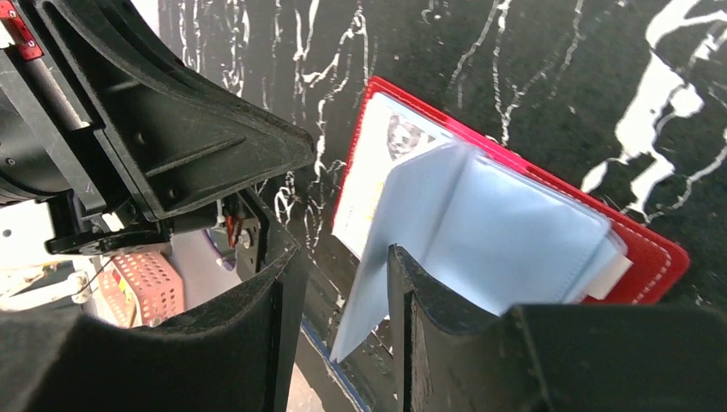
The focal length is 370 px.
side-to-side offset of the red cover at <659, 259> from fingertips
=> right: 0.102 m
